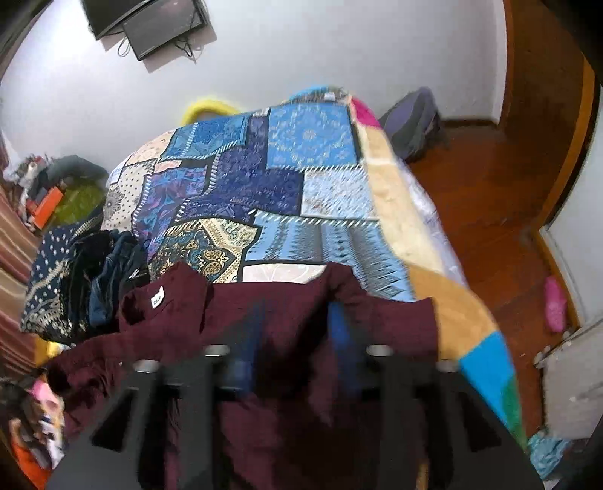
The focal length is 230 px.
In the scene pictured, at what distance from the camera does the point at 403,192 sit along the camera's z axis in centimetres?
43.2

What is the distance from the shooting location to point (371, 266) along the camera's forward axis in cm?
24.2

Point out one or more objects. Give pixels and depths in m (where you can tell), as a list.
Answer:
- small white neck label (157, 300)
- patchwork quilt (286, 181): 0.446 m
- maroon garment (286, 332)

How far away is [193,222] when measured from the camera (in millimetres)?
334

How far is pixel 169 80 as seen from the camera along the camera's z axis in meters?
0.896

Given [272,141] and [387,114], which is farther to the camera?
[387,114]

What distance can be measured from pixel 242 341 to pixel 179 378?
2.9 centimetres

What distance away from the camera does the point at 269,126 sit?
20.07 inches

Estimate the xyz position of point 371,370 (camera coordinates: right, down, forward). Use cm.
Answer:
(2.6, 4.0, 6.7)

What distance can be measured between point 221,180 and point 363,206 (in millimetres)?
305

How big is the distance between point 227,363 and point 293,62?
4.522ft

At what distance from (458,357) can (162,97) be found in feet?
5.111

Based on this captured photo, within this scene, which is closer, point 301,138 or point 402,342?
point 402,342

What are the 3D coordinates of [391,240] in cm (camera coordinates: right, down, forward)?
(15.4, -1.6, 34.4)

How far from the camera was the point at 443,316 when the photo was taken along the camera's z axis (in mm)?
194

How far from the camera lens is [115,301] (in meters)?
0.295

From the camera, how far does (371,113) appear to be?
0.572 meters

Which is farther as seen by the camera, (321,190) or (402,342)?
(321,190)
